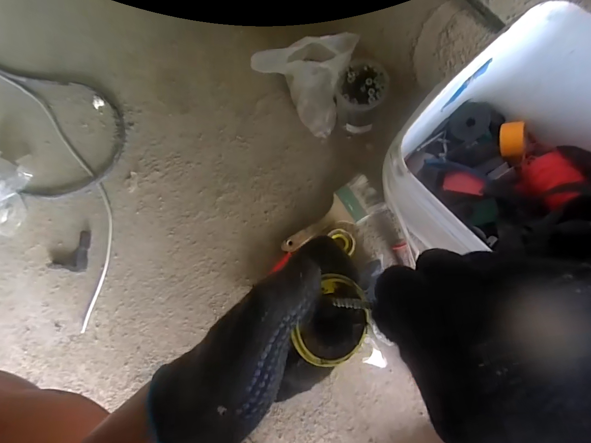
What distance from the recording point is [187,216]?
2.187ft

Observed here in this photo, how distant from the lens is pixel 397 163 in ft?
1.272

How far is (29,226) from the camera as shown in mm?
691

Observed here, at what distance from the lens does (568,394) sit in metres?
0.134

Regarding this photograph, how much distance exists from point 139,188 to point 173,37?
32.0 cm

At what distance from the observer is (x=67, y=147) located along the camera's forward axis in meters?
0.693

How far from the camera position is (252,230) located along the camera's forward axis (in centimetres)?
64.9

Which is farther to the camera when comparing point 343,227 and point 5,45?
point 5,45

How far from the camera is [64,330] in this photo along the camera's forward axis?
67.1 centimetres

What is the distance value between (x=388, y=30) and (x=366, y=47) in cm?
5.0

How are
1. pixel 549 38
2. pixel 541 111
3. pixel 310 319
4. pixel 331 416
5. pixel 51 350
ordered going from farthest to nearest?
pixel 51 350
pixel 331 416
pixel 541 111
pixel 549 38
pixel 310 319

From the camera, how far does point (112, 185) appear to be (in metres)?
0.679

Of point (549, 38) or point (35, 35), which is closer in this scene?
point (549, 38)

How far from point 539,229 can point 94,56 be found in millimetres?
860

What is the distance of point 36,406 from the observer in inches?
13.07

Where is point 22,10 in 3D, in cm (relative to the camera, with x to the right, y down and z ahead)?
(-58.0, -44.8, 72.5)

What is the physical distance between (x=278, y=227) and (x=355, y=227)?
0.473ft

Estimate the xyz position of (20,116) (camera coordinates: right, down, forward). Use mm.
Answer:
(-563, -216, 701)

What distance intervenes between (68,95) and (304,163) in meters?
0.503

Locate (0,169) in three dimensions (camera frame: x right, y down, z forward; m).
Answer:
(-0.574, -0.102, 0.665)

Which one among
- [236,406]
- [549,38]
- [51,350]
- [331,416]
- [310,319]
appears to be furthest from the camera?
[51,350]

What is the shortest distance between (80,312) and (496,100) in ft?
2.742

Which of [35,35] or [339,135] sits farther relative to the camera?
[35,35]
